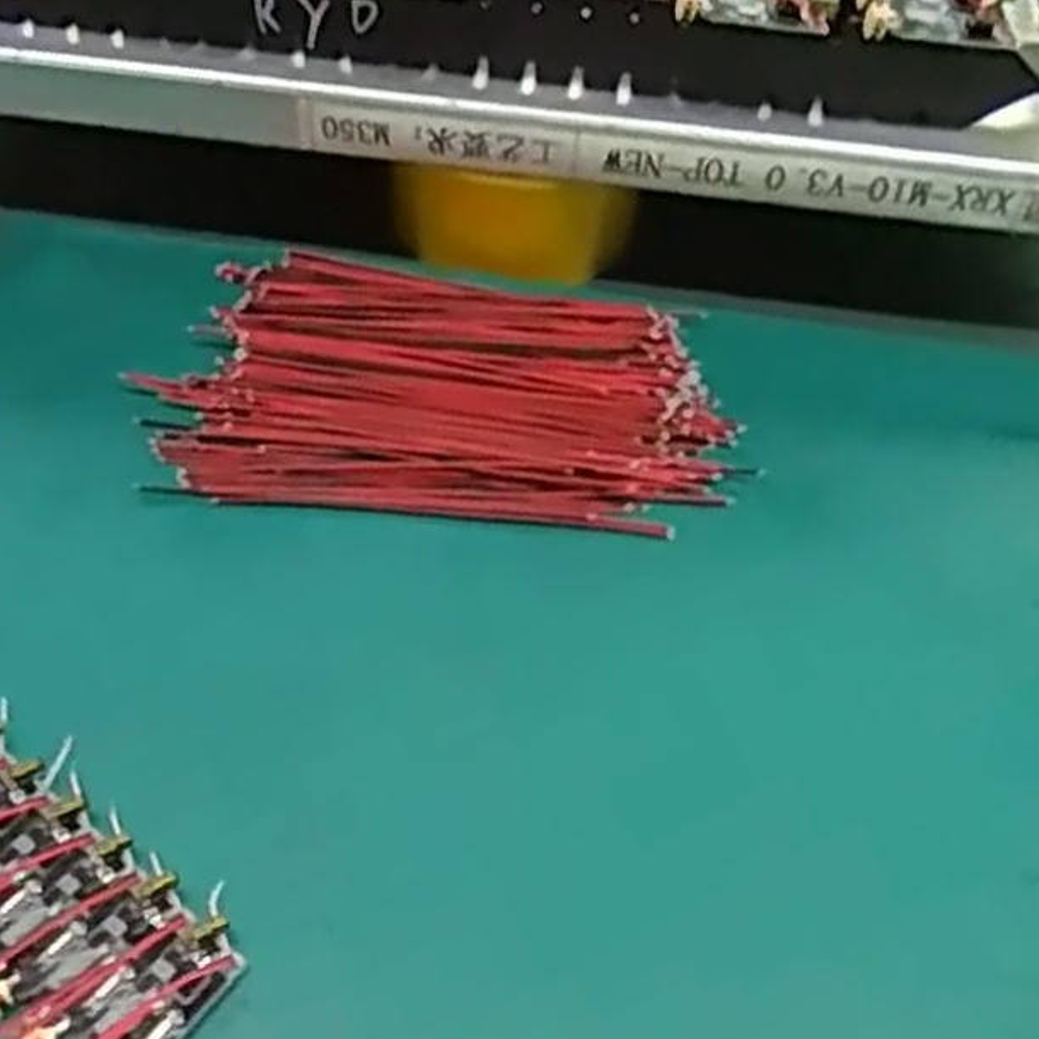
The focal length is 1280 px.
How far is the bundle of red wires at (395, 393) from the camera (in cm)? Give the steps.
Edge pixels: (126, 381), (733, 432)
True span: about 18.7 cm
Span in pixels = sqrt((733 - 126)^2 + (432 - 381)^2) = 609 px
Depth = focal length * true span / span in pixels = 1280 * 18.7 / 609 = 39.3 cm
